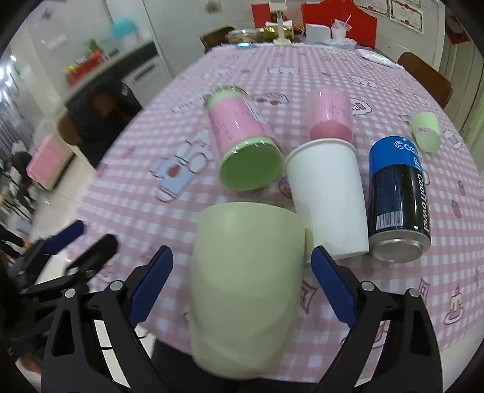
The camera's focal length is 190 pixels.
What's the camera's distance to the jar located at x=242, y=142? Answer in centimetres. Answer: Maybe 15.3 cm.
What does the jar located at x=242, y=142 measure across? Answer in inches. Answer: Something like 2.1 in.
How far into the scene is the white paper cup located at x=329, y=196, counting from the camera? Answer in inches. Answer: Approximately 4.8 in.
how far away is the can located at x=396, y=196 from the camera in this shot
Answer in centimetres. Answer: I'd say 11.1 cm.
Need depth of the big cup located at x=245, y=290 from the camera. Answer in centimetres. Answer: About 8.7 cm from the camera.
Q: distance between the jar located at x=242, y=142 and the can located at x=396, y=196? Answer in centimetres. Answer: Looks like 13.7 cm.
